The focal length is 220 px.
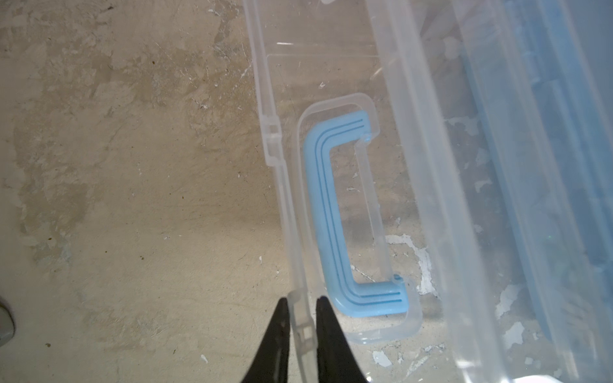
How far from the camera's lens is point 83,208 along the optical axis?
22.2 cm

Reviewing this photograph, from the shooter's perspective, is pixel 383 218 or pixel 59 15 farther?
pixel 59 15

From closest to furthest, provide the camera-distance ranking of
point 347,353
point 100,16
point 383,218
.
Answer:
point 347,353, point 383,218, point 100,16

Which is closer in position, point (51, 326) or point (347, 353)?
point (347, 353)

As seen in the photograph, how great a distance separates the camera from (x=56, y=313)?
0.725 feet

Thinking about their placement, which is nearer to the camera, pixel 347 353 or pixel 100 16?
pixel 347 353

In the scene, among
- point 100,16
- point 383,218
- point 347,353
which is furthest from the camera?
point 100,16

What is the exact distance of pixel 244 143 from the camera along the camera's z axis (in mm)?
213

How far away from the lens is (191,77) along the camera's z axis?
0.715 ft

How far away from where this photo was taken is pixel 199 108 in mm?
217

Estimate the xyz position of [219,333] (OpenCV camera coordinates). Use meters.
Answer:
(-0.084, 0.127, 0.210)

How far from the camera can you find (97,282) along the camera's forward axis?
21.9 centimetres

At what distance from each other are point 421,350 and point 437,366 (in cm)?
1.8

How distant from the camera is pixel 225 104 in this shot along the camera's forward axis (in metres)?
0.215

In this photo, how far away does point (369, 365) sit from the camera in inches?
7.94

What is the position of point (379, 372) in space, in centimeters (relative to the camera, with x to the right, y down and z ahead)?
(6.6, 15.4, 20.1)

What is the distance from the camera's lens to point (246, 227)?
21.1 centimetres

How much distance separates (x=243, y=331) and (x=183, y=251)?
0.093 meters

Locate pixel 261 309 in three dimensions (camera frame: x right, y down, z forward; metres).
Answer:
(-0.043, 0.104, 0.208)

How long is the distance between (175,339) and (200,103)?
0.219 metres

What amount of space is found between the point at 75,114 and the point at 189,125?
0.415 feet

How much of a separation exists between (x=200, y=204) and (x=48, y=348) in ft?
0.686

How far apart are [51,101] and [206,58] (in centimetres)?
17.4
